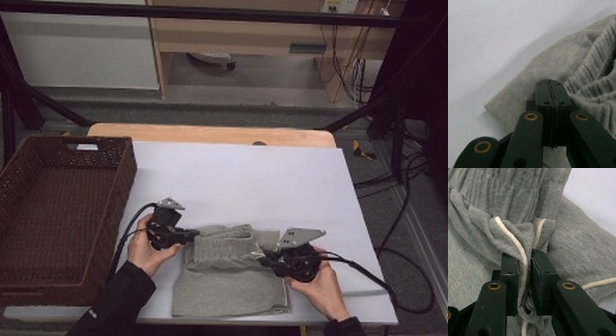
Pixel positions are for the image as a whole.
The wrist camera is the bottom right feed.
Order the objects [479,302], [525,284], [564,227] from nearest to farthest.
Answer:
[479,302] < [525,284] < [564,227]

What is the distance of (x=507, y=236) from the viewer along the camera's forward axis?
91 mm

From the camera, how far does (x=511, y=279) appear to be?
2.94 inches

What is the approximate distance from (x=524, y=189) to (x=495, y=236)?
35 millimetres

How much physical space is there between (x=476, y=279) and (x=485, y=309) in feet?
0.238

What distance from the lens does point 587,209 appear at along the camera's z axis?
18.5 centimetres

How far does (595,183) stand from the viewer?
0.207 m

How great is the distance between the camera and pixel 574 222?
0.387ft

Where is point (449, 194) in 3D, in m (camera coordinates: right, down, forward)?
(-0.069, -0.049, 0.119)

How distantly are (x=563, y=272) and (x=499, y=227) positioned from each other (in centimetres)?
4.8

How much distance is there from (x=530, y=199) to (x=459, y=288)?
0.086 m

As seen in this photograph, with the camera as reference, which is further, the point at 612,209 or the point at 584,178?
the point at 584,178

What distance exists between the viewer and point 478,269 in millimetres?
126

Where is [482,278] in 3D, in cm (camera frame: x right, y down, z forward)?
(-4.0, 2.2, 12.1)

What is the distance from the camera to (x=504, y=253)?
0.312 feet

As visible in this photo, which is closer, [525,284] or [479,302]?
[479,302]

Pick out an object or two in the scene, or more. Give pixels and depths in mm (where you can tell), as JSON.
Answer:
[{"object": "white drawstring", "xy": [515, 243], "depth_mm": 89}, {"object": "waistband", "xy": [508, 210]}]

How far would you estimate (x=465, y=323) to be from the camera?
0.058m
